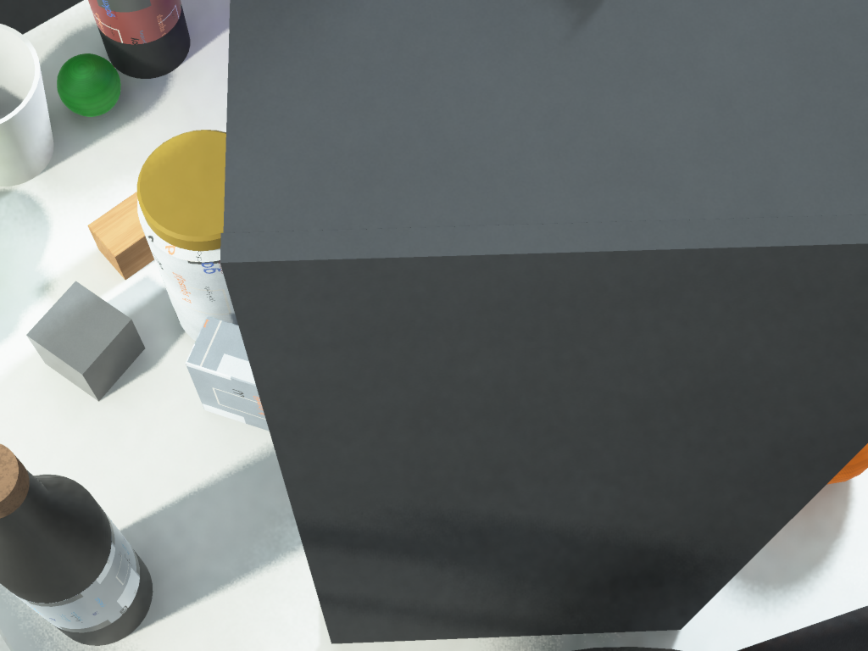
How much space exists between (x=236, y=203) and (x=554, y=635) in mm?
502

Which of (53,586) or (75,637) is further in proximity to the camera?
(75,637)

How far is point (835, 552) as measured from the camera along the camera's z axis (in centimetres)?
77.0

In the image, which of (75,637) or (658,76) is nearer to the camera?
(658,76)

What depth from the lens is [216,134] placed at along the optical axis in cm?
70.7

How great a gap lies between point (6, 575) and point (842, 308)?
1.409 feet

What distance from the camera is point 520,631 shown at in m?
0.73

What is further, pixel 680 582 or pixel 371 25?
pixel 680 582

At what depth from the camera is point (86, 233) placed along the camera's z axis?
85.0 centimetres

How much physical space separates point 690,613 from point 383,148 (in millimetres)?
467

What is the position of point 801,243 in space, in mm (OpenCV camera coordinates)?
(88, -20, 305)

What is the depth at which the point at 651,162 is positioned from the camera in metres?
0.31

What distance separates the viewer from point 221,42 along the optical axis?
0.92 metres

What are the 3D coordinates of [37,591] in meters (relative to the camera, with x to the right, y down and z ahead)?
(-0.191, 0.128, 0.611)

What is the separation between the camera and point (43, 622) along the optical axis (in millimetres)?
743

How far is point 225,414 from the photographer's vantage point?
0.79 m

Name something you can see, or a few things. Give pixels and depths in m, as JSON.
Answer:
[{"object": "ball", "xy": [88, 85], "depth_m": 0.853}]

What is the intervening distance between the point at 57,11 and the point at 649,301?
3.378 feet
